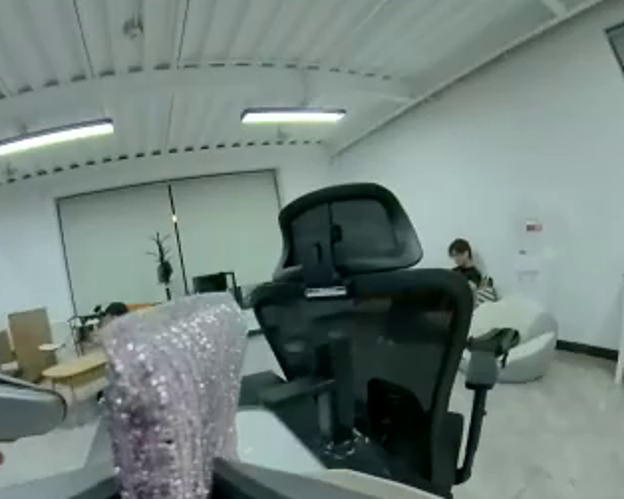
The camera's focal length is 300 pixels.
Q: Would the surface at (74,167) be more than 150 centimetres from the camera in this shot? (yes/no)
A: Yes.
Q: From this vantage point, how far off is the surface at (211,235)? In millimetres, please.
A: 4300 millimetres from the camera.
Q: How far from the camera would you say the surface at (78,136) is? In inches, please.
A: It's about 85.0 inches away.
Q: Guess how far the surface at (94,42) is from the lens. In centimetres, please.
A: The depth is 167.8 centimetres.
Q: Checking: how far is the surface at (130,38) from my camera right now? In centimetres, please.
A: 181.9 centimetres from the camera.
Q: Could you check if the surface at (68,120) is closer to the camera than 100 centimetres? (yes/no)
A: No.
